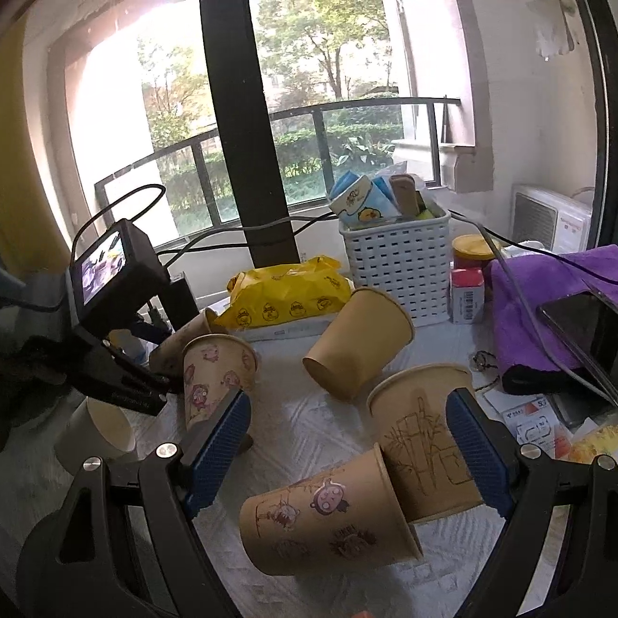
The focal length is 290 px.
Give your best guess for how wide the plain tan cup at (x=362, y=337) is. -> Approximately 6 cm.
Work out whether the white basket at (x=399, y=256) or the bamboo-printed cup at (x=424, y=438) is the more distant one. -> It would be the white basket.
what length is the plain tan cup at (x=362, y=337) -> Best guess, 9 cm.
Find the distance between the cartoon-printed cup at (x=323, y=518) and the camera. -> 11 cm or so.
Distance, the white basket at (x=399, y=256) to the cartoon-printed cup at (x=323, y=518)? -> roughly 21 cm
